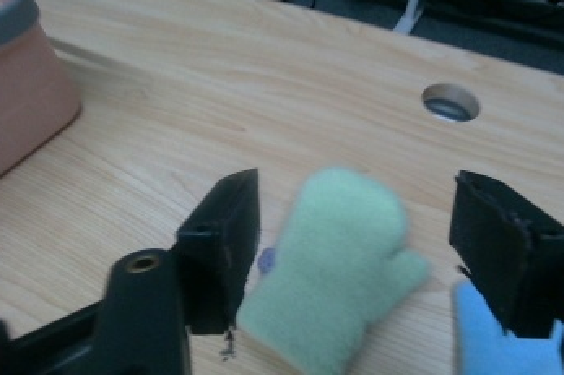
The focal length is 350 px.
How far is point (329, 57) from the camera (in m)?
0.333
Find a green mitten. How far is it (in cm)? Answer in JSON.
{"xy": [347, 271], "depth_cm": 18.5}
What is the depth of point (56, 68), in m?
0.238
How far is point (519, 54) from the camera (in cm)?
145.0
